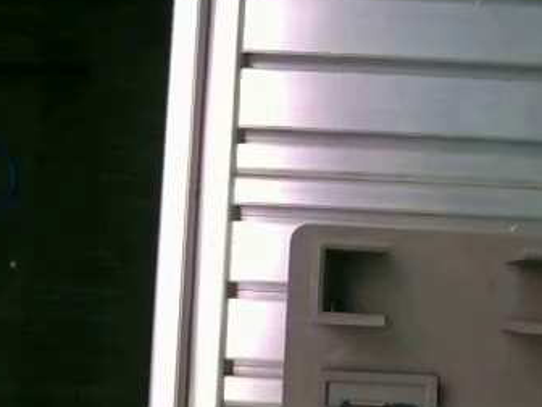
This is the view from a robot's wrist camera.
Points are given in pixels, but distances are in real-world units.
Straight-line distance, the spot at pixel (531, 267) to the spot at pixel (113, 280)?
Answer: around 39.8 inches
How much depth separates the spot at pixel (516, 386) from the spot at pixel (34, 83)?
Answer: around 39.1 inches
Between the spot at pixel (34, 83) and the spot at pixel (516, 386), how far is it?
Answer: around 46.7 inches
What's the distance to the spot at pixel (366, 306) from the camera position?
Answer: around 12.4 inches
Let me know the depth of the spot at pixel (531, 267).
Answer: around 12.0 inches
The spot at pixel (113, 280) further away than the spot at pixel (479, 23)? Answer yes or no.
Answer: yes
how far away is the spot at pixel (247, 339) from the camera in this shot
Answer: around 12.9 inches
Could you work out the distance between the spot at pixel (247, 339) and the spot at pixel (366, 306)?
Answer: around 2.5 inches
